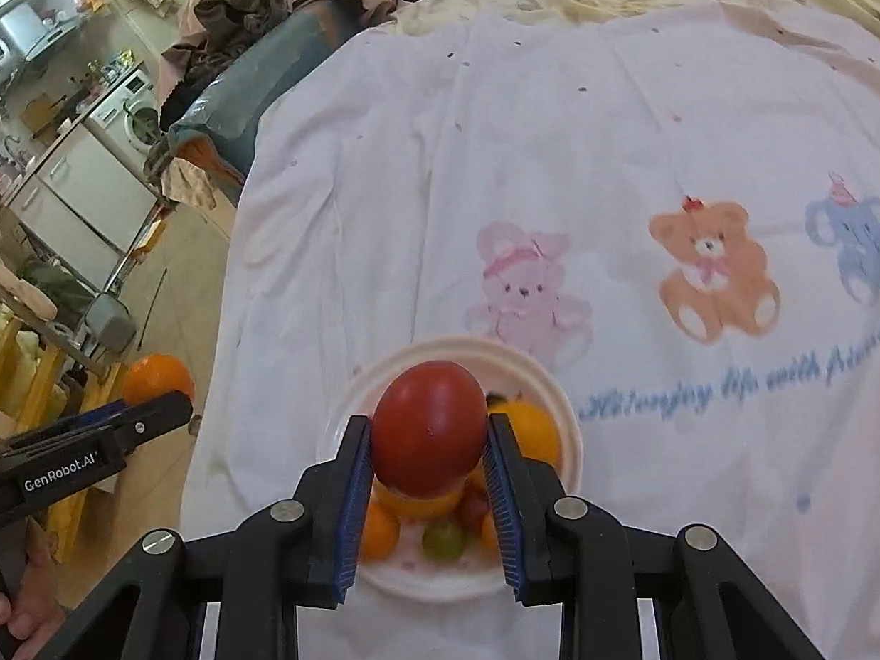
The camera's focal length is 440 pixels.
Which direction, right or left as seen in the image, should the pink rabbit be nudged to get it closer to the brown bear?
1. left
2. right
2.
A point one quarter of the way from the pink rabbit toward the brown bear lies on which side of the pink rabbit, right or left?
1. right
2. left
1.
If I tell someone to run a cable straight from the camera to one object, which needs more cable, the brown bear or the red fruit near (428, 426)?
1. the brown bear
2. the red fruit
1.
If the two objects were slid sideways until they lined up along the camera's line of sight, which would be blocked from view, the red fruit near (428, 426) or the brown bear?
1. the red fruit
2. the brown bear
2.
